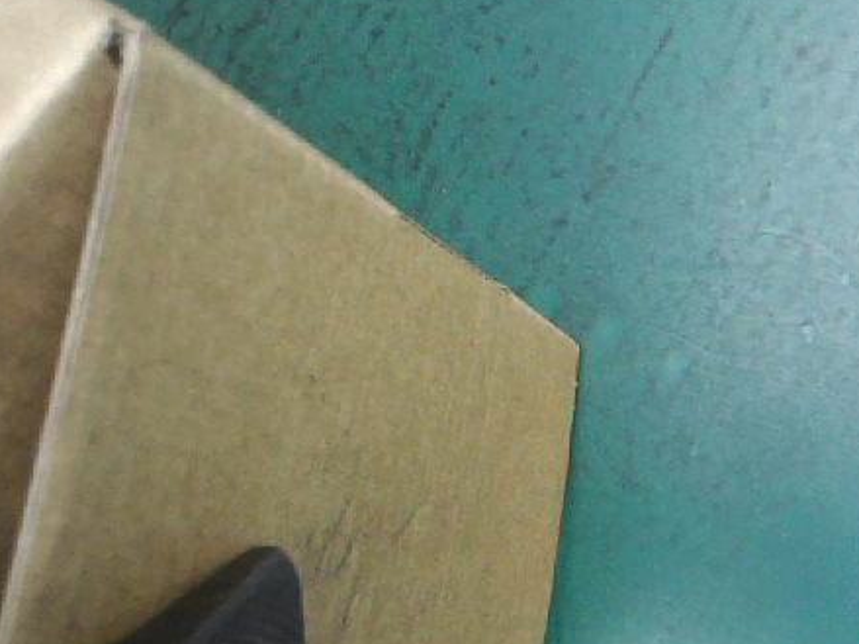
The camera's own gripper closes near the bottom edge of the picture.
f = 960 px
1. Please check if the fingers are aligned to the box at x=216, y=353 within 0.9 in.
No
